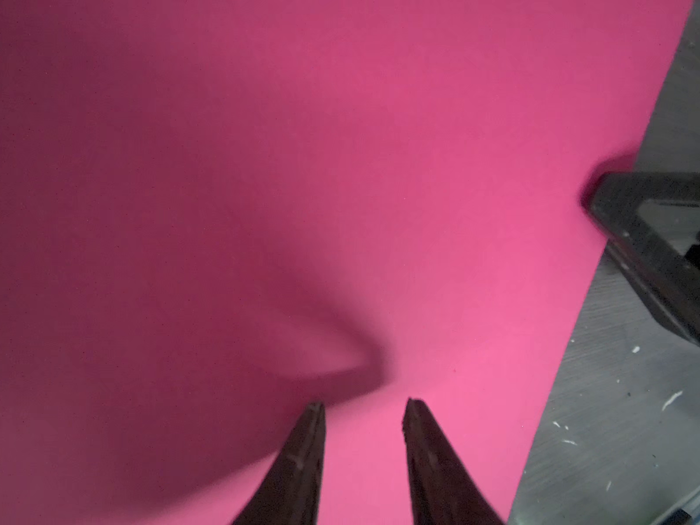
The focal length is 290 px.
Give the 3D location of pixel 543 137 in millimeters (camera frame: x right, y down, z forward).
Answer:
(62, -38, 91)

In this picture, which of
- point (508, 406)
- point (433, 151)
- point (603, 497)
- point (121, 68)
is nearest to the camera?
point (121, 68)

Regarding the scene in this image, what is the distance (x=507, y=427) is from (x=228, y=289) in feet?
0.45

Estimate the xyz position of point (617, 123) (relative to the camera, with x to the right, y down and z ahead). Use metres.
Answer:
(0.100, -0.049, 0.104)

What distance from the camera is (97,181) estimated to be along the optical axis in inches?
2.35

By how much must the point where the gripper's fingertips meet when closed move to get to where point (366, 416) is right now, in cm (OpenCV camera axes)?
(0.3, 0.2, 0.6)

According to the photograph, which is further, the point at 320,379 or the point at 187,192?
the point at 320,379

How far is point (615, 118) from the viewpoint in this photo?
0.339 ft

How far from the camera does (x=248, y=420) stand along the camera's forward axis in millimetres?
87

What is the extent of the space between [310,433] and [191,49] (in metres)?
0.09

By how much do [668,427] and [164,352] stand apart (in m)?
0.39

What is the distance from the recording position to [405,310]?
0.10m

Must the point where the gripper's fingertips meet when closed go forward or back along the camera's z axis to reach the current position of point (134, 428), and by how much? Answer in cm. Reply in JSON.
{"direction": "back", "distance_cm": 2.0}

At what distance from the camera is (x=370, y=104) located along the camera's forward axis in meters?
0.07

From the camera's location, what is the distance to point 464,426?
0.12 meters

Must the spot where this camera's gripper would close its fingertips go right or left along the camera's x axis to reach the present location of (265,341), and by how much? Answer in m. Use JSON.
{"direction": "left", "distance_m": 0.026}

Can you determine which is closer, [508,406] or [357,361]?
[357,361]

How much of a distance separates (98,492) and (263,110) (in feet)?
0.32

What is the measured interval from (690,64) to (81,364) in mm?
253

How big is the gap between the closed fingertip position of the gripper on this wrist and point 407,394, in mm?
21

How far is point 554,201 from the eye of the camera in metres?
0.10

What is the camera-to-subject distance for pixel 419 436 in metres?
0.08

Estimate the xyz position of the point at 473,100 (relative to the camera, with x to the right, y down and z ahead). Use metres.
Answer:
(0.034, -0.042, 0.080)

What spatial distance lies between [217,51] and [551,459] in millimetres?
241

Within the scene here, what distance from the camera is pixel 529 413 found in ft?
0.47

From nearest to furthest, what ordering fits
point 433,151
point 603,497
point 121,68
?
point 121,68
point 433,151
point 603,497
